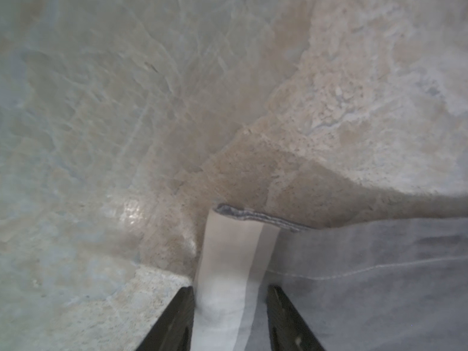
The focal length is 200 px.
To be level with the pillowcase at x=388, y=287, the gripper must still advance 0.5 cm.
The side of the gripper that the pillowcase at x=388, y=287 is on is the right.
